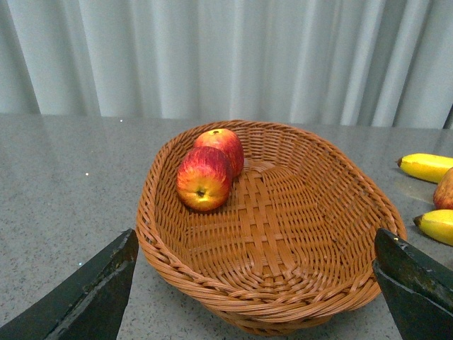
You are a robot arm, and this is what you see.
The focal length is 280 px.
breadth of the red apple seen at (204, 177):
6.3 centimetres.
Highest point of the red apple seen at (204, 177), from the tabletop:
8.0 centimetres.
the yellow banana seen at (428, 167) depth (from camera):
42.7 centimetres.
